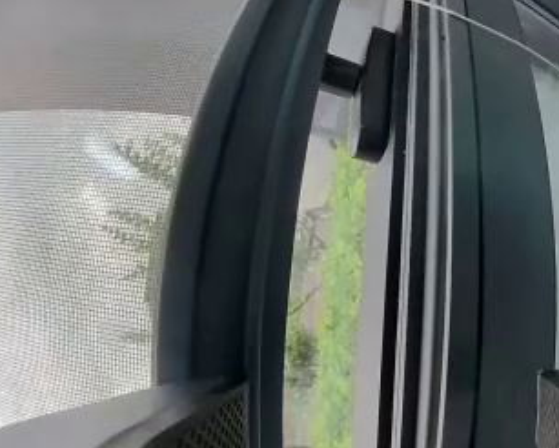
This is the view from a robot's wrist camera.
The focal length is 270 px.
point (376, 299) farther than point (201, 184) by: 5 centimeters
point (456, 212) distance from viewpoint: 10 centimeters
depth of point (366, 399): 14 centimeters
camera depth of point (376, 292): 15 centimeters
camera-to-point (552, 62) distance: 31 centimeters
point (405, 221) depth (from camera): 13 centimeters
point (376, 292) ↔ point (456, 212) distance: 7 centimeters
